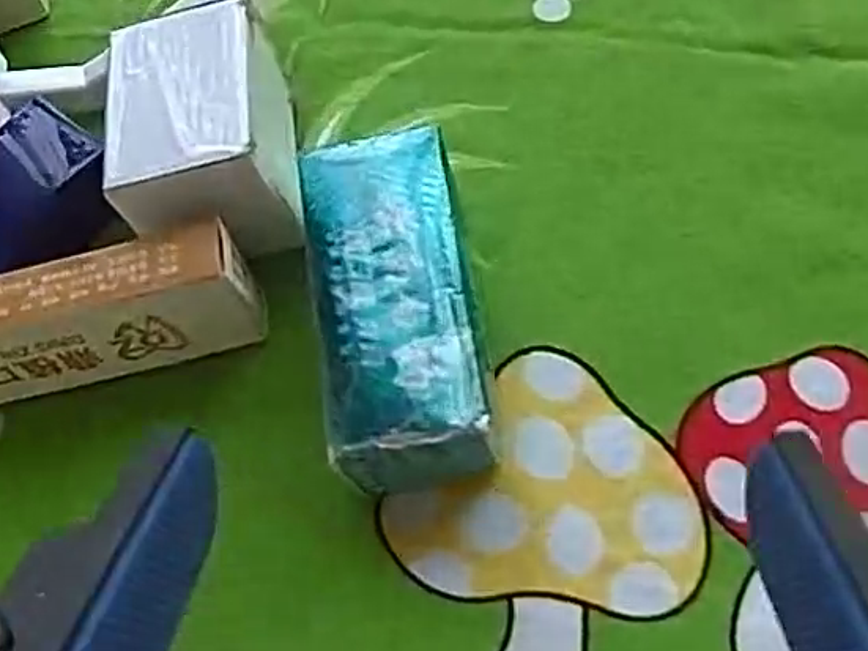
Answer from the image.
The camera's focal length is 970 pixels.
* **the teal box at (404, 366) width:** 3.1cm
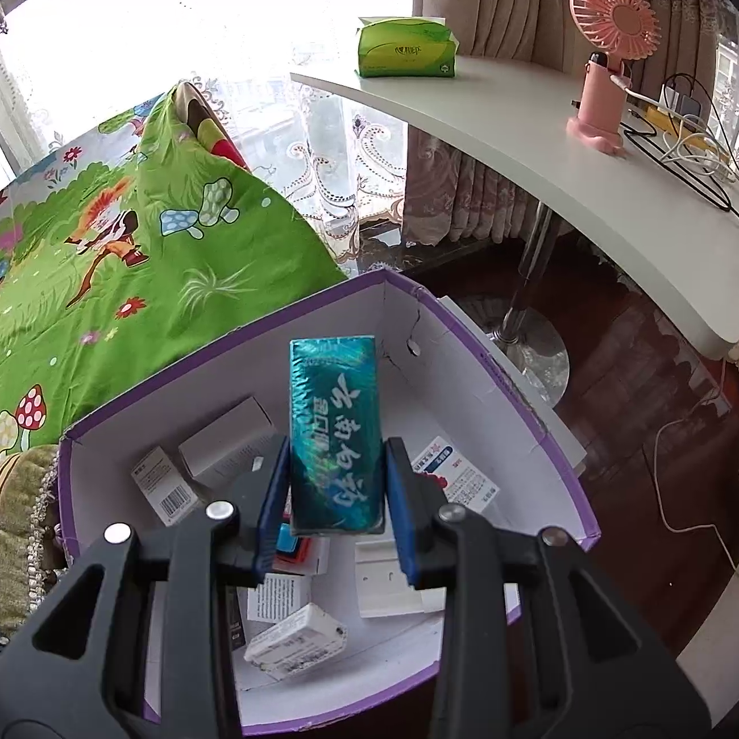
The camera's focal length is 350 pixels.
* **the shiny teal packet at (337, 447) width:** 3.0cm
